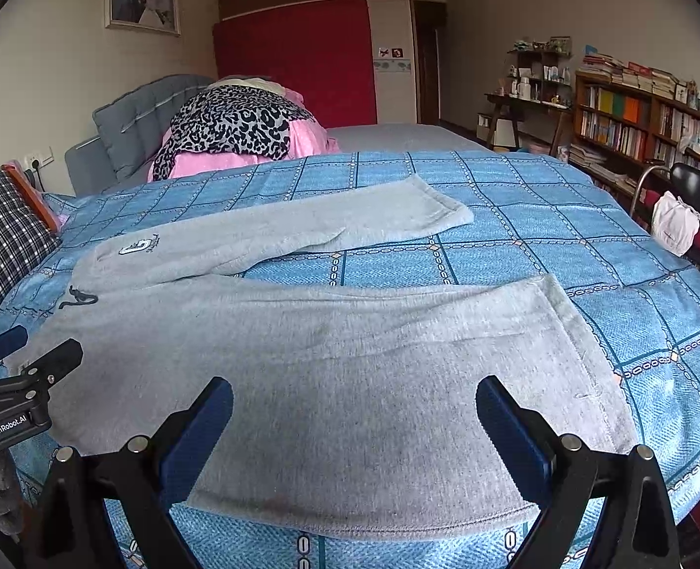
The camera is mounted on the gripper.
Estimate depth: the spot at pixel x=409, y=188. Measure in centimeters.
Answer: Maybe 57.2 cm.
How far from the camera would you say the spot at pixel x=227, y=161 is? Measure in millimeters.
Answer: About 1037 mm.
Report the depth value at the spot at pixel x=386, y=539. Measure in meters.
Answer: 0.128 m.
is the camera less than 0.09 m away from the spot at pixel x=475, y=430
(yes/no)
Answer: no
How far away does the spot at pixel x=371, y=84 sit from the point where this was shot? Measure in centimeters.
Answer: Maybe 296.6 cm.
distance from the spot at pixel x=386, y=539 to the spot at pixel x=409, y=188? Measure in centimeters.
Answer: Just about 56.7 cm.
